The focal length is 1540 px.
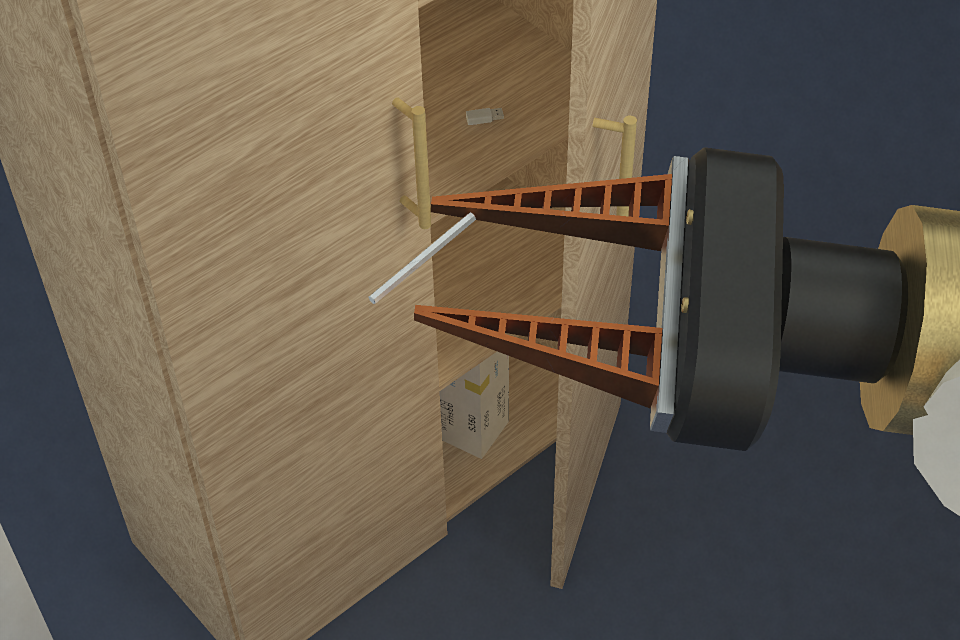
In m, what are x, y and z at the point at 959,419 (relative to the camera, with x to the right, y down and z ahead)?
(0.153, 0.032, 0.492)

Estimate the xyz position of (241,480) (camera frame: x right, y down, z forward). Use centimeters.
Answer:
(-22.5, 15.2, 145.6)

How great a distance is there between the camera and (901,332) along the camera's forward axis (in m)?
0.501

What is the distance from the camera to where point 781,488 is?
1.860m

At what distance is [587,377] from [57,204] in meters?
0.878

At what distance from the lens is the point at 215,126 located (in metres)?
1.154

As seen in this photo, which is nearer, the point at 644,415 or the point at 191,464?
the point at 191,464

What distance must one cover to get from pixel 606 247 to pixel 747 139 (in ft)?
2.721

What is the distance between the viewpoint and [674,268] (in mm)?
517

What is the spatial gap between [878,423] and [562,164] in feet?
4.040

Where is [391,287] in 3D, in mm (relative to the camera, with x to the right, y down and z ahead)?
(-30, -11, 514)

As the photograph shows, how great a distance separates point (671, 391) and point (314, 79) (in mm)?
759

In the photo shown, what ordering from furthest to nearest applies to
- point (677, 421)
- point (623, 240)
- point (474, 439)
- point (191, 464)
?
point (474, 439) > point (191, 464) > point (623, 240) > point (677, 421)

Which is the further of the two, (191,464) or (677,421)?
(191,464)

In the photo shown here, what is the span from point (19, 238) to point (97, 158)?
1084 mm

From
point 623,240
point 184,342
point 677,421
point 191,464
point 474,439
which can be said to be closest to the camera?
point 677,421

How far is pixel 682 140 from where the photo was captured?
89.04 inches

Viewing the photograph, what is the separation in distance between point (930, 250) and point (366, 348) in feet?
3.324

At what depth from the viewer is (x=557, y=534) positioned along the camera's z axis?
168.8 centimetres

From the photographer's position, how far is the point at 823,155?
2237 mm

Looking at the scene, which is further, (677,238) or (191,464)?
(191,464)

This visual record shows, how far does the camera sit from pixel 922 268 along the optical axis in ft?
1.608

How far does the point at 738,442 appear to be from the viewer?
1.636ft
